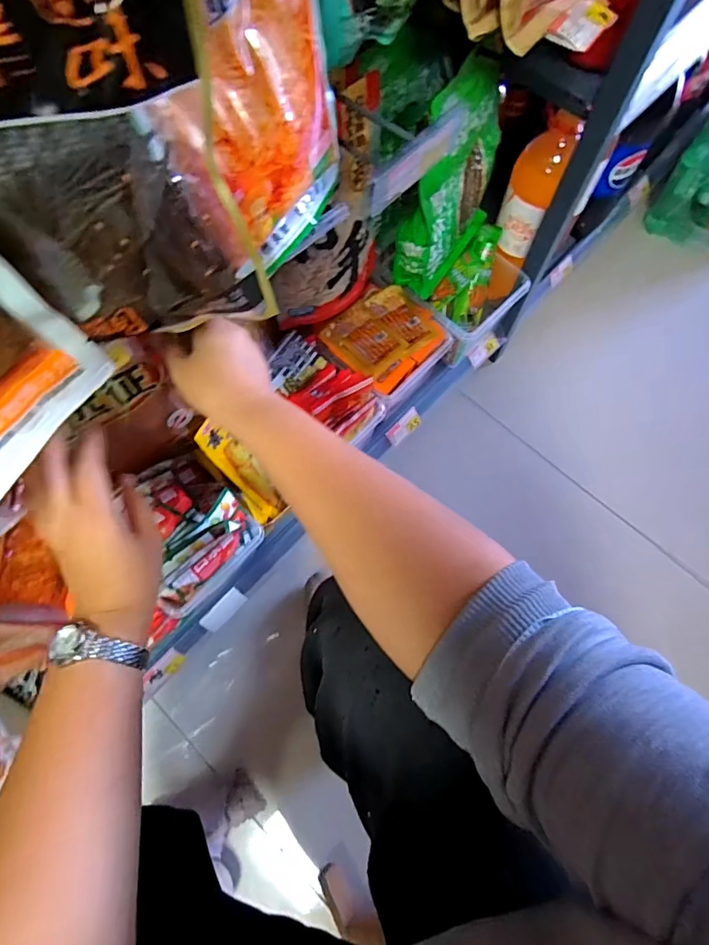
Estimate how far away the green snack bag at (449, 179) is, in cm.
60.9
